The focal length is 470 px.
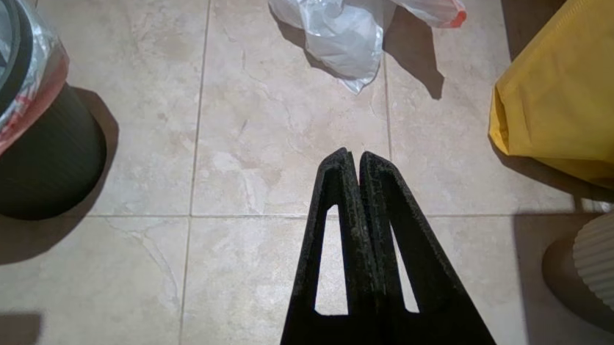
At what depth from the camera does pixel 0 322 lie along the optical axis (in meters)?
0.662

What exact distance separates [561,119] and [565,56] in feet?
0.254

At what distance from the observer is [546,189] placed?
2.306 feet

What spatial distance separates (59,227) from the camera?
2.318 ft

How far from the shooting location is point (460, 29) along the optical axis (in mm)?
804

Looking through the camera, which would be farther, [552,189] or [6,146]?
[552,189]

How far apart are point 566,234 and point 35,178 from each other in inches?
28.86

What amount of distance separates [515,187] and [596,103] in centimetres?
19.6

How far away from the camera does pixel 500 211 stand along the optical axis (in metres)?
0.692

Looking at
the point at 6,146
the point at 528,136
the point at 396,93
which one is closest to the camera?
the point at 6,146

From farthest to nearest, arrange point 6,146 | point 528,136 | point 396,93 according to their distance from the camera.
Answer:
point 396,93 → point 528,136 → point 6,146

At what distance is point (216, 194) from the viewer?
28.20 inches

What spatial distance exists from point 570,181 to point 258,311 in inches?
19.90

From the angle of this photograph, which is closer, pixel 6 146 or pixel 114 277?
pixel 6 146

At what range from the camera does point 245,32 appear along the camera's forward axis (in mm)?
817

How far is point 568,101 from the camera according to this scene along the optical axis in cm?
56.4

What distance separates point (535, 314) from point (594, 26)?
1.246 ft

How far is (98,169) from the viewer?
72.6cm

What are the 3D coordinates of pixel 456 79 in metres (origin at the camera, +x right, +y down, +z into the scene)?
(0.245, -0.152, 0.772)

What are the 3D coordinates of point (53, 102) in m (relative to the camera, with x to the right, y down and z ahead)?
(-0.300, -0.083, 0.573)

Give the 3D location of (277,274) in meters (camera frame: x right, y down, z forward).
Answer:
(-0.041, 0.145, 0.670)

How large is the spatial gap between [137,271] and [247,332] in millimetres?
181
